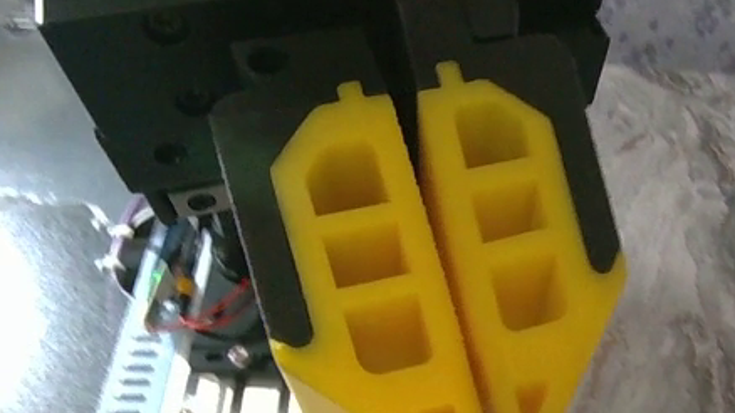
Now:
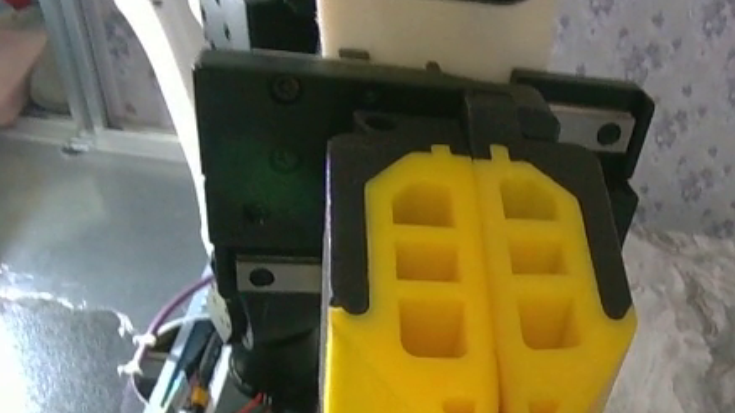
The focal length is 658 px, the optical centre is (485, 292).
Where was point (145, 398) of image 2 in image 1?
[128, 292]
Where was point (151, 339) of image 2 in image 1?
[127, 231]
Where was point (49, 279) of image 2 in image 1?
[12, 173]
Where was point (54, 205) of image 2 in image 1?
[6, 92]
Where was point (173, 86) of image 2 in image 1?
out of view
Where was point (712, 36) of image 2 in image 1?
out of view
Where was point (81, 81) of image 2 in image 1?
out of view
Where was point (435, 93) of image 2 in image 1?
moved
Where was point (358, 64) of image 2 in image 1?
moved
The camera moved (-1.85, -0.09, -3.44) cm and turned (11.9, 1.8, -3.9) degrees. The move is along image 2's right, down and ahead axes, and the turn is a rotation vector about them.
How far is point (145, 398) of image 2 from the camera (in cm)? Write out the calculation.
In image 1: (128, 292)
Lens distortion: small
With the camera's turn undone = (128, 292) rotated by (-11.9, -1.8, 3.9) degrees = (90, 406)
Disparity in x = 90 - 145 = -55 px
Pixels from centre = 90 - 485 = -395 px
Depth = (focal length × move right - pixels from centre × move ahead) / disparity = (658 × (-1.85) - (-395) × (-3.44)) / (-55) = (-1217.3 - 1358.8) / (-55) = -2576.1 / (-55) = 46.8 cm
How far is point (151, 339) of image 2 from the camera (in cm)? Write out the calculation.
In image 1: (127, 231)
Lens distortion: small
With the camera's turn undone = (127, 231) rotated by (-11.9, -1.8, 3.9) degrees = (101, 343)
Disparity in x = 101 - 151 = -50 px
Pixels from centre = 101 - 485 = -384 px
Depth = (focal length × move right - pixels from centre × move ahead) / disparity = (658 × (-1.85) - (-384) × (-3.44)) / (-50) = (-1217.3 - 1320.96) / (-50) = -2538.26 / (-50) = 50.8 cm
